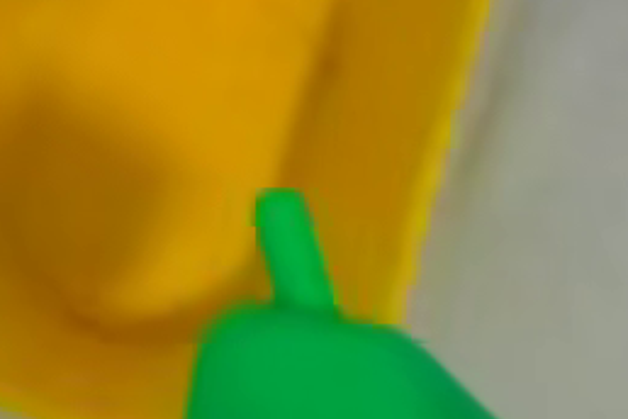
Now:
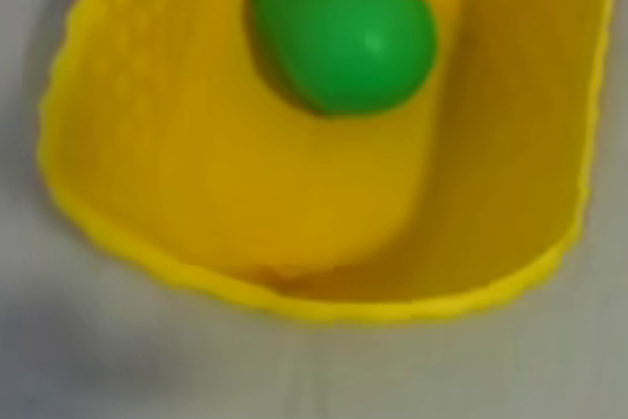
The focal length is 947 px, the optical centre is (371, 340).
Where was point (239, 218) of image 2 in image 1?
[59, 253]
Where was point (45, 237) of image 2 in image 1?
out of view
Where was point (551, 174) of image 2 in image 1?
[371, 275]
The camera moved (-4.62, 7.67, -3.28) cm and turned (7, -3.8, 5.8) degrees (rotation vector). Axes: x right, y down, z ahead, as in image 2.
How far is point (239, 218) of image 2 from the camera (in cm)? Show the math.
In image 1: (59, 253)
Lens distortion: too large to triangulate
Estimated depth ≈ 41.7 cm
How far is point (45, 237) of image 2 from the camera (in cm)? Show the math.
In image 1: out of view, so can't triangulate
Estimated depth ≈ 40.9 cm
